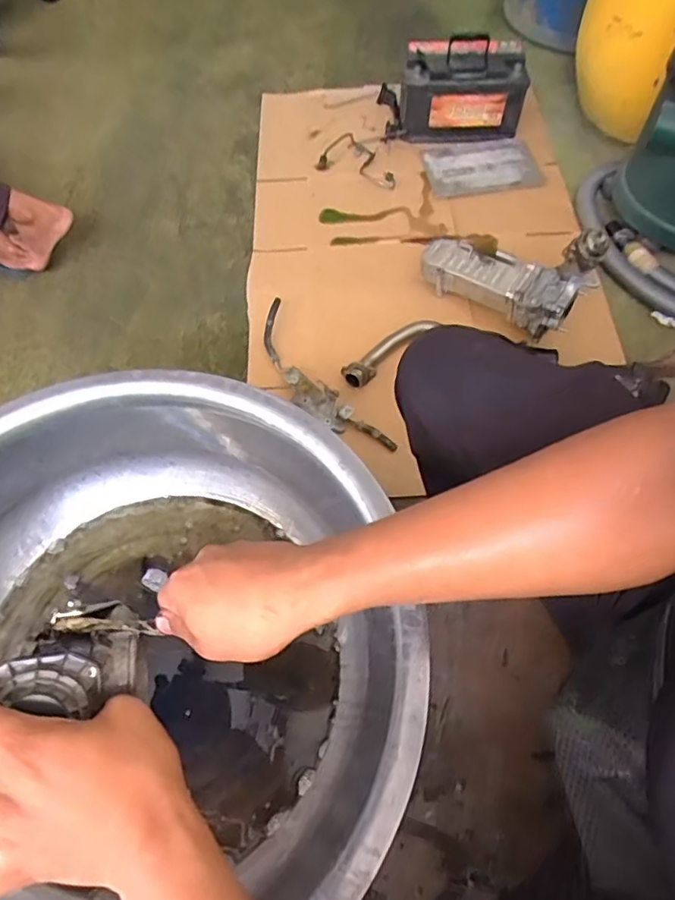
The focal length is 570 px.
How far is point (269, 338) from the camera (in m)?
1.198
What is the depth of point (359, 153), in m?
1.488
